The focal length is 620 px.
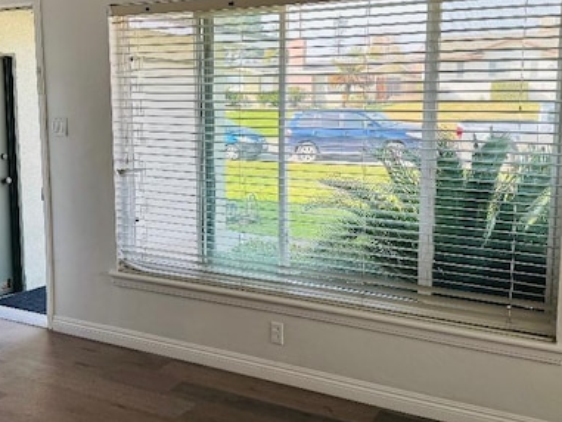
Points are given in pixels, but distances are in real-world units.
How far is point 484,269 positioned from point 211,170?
1488 mm

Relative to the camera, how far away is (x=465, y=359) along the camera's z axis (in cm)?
287

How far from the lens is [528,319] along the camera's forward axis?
2810 mm

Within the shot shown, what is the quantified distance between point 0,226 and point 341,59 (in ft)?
11.5

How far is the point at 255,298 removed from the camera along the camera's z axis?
3.28 m

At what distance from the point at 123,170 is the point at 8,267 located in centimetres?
225

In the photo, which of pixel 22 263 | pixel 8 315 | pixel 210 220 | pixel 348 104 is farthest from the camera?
pixel 22 263

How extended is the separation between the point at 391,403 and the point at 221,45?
6.54 ft

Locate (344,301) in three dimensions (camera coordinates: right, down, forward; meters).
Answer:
(0.31, 0.45, 3.10)

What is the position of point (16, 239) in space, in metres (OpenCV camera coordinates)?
(-2.27, 0.25, 5.22)

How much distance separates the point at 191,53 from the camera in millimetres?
3317

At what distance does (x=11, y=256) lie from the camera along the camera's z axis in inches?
205

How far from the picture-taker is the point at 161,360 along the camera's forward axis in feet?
11.6

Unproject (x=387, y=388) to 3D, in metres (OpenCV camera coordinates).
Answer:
(0.51, 0.85, 3.05)

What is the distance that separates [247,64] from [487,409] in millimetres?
2000

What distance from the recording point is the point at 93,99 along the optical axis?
3.55m

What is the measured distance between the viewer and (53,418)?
2882 mm

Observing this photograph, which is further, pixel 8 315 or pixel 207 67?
pixel 8 315

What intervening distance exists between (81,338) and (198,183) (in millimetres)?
1299

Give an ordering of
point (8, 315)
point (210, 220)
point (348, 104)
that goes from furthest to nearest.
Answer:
point (8, 315), point (210, 220), point (348, 104)

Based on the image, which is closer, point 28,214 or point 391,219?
point 391,219

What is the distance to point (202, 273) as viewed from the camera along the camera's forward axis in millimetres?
3488

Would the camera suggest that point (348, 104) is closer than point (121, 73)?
Yes
